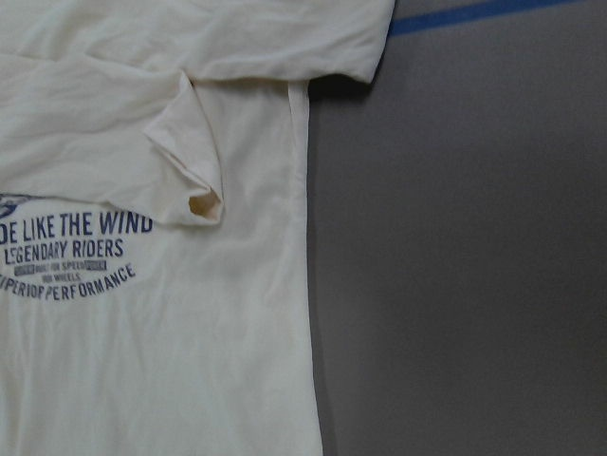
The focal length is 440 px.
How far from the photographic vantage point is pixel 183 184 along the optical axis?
0.296 m

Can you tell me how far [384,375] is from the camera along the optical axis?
0.263m

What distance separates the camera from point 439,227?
0.850 feet

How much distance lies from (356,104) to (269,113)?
0.184ft

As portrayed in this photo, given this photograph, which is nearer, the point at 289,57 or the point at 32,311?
the point at 289,57

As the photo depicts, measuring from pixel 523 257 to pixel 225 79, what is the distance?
21.5cm

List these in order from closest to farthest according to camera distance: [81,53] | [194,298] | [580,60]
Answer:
[580,60] < [194,298] < [81,53]

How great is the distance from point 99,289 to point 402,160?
0.228 metres

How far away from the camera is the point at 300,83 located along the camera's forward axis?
27.8 centimetres

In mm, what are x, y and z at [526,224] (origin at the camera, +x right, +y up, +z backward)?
(125, 1, -247)

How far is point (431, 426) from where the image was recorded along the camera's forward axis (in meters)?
0.256

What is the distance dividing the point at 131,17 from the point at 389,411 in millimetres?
319

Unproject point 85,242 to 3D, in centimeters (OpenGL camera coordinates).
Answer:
(-15.8, -1.2, -31.6)

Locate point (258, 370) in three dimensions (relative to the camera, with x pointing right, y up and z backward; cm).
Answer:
(-2.9, -9.1, -27.9)

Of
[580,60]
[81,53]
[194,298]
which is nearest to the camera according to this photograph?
[580,60]

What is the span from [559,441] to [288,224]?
19.5 centimetres

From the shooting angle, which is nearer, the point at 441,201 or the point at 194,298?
the point at 441,201

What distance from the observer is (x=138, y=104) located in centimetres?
31.0

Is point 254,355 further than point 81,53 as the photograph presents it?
No

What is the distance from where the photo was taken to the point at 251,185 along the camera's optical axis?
287 millimetres

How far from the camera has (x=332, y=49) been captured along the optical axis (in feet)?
0.863

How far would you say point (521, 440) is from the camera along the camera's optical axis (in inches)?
9.57

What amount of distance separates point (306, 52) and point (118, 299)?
8.27 inches
